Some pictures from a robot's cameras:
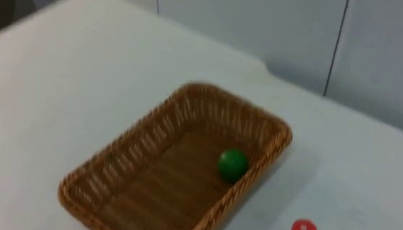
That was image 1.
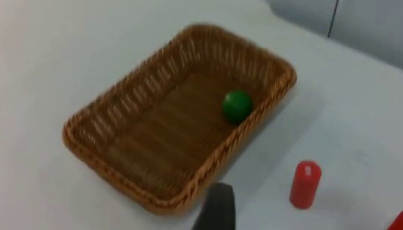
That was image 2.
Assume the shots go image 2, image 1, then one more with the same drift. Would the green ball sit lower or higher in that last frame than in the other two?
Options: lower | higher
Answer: lower
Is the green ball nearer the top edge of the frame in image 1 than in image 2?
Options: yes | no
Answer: no
